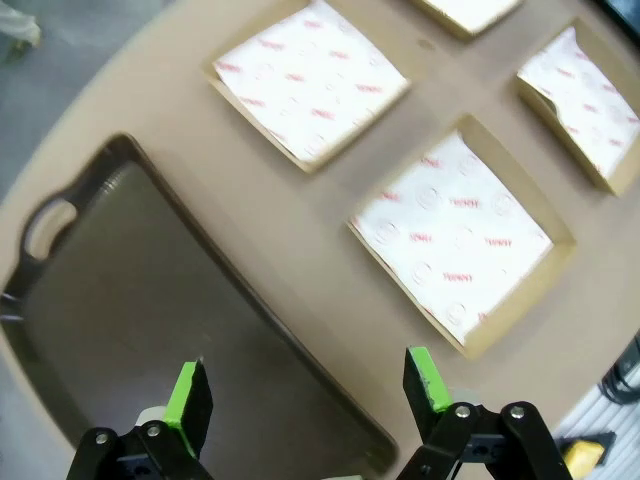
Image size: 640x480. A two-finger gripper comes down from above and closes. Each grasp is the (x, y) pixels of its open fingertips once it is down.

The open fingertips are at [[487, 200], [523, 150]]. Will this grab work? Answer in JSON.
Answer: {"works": true}

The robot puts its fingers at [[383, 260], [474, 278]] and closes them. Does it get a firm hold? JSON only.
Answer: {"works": false, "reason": "too_narrow"}

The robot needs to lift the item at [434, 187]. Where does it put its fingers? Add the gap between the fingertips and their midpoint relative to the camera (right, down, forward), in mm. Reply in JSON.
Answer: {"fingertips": [[393, 302], [463, 238]], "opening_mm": 77, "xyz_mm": [92, 18, 277]}

